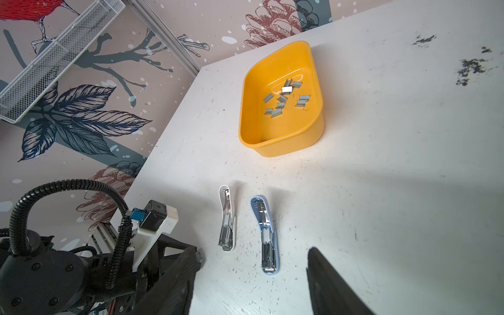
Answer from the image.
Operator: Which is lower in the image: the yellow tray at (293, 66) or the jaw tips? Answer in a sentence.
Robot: In the image, the jaw tips appear lower than the yellow tray at (293, 66).
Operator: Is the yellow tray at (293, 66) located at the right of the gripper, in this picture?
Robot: Yes
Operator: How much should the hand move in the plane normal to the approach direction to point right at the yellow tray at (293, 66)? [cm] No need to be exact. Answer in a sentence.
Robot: The alignment correction needed for the yellow tray at (293, 66) in the gripper's frame is 11 centimeters to the right and 7 centimeters up.
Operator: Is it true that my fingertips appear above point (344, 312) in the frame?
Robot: Yes.
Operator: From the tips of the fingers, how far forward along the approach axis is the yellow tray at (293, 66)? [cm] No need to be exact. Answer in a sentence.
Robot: In the gripper's forward direction, the gap from the tips to the yellow tray at (293, 66) measures 42 centimeters.
